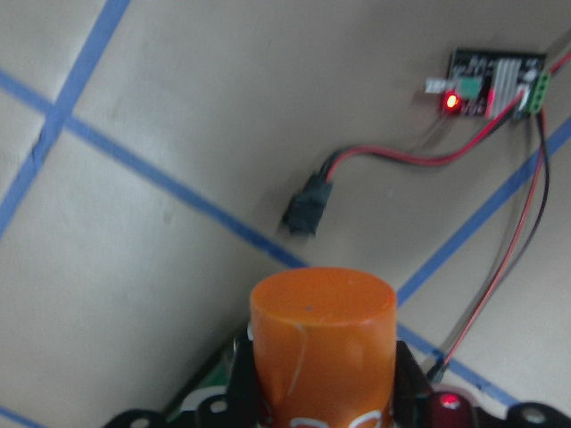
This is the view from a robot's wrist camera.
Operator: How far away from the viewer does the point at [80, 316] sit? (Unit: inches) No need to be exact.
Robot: 12 inches.
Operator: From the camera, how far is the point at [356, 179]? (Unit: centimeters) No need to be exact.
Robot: 26 centimeters.
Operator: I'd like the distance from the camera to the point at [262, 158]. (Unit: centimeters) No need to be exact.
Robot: 25 centimeters.
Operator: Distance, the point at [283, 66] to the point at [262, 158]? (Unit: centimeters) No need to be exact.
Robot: 5 centimeters.
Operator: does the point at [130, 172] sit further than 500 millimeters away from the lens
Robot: No.
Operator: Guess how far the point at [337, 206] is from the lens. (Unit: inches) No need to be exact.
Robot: 10 inches.
